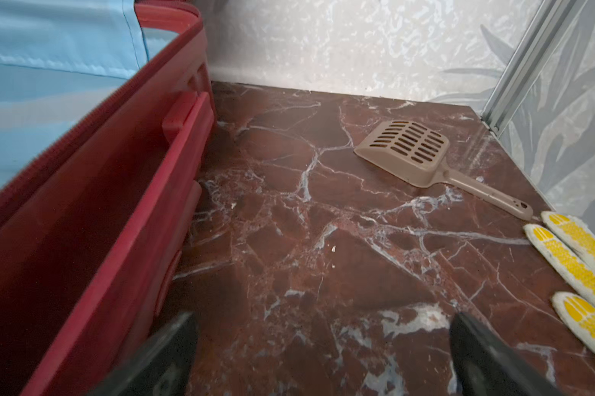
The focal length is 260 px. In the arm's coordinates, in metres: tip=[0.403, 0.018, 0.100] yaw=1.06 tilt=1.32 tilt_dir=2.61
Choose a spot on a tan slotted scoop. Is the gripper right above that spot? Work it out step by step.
Tan slotted scoop: pixel (402, 147)
Spot straight below the gripper: (310, 388)
Offset right in the picture ≈ 0.098 m
Offset up in the picture ≈ 0.208 m
Picture right, in the arm's axes = (cos(yaw), sin(yaw)) = (cos(1.06), sin(1.06)) = (0.489, 0.872)
Picture up, in the arm's axes = (-sin(yaw), cos(yaw)) = (-0.872, 0.489)
Move = offset right × picture right + offset up × picture up = 0.098 × (0.489, 0.872) + 0.208 × (-0.872, 0.489) = (-0.133, 0.187) m
Target = tip + move = (0.403, 0.018) + (-0.133, 0.187) = (0.270, 0.205) m
Distance to move = √((-0.133)² + 0.187²) = 0.229 m
Lined up (within 0.02 m)? 0.229 ≥ 0.02, so no
